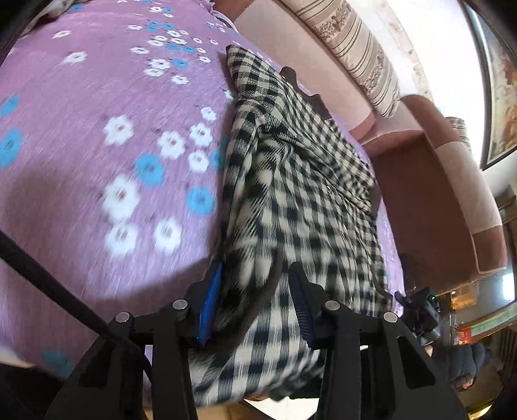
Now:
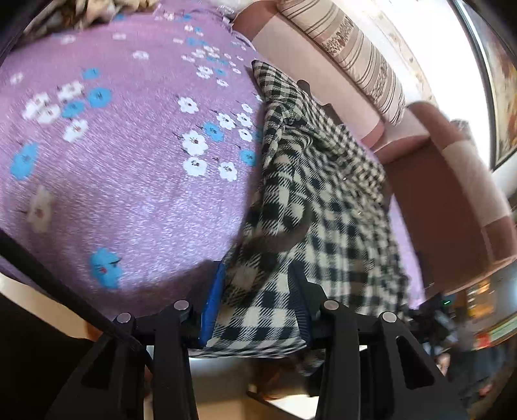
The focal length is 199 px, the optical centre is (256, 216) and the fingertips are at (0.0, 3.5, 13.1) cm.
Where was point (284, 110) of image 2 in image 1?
[259, 116]
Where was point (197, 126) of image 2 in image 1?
[126, 165]
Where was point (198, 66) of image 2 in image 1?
[152, 59]
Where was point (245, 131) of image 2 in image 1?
[199, 154]
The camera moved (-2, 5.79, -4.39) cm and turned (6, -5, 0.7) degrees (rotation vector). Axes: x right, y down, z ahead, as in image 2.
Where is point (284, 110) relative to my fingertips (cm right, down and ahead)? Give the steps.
Match in image 1: (259, 116)
Lens distortion: too large to triangulate
Depth by eye ≈ 24.2 cm
Right of the camera ≈ 3.8 cm
Down from the camera ≈ -14.3 cm
From the fingertips = (right, down, depth) - fingertips = (3.8, -14.3, 24.2) - (0.0, 3.5, 13.1) = (3.8, -17.8, 11.1) cm
Between the fingers? no
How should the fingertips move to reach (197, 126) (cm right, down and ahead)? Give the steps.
Match in image 1: (126, 165)
Lens distortion: large, but it mostly cancels out here
Without the rotation = (126, 165) rotated by (-6, 5, -0.7) degrees = (151, 190)
Parallax in y = 190 - 126 = 64 px
Pixels from centre = 190 - 216 = -26 px
Depth = (focal length * move down - pixels from centre * move ahead) / parallax = (199 * 5.79 - (-26) * (-4.39)) / 64 = (1152.21 - 114.14) / 64 = 1038.07 / 64 = 16.2 cm
Right of the camera ≈ -5.4 cm
Down from the camera ≈ -8.2 cm
From the fingertips = (right, down, depth) - fingertips = (-5.4, -8.2, 16.2) - (0.0, 3.5, 13.1) = (-5.4, -11.7, 3.1) cm
Between the fingers? no
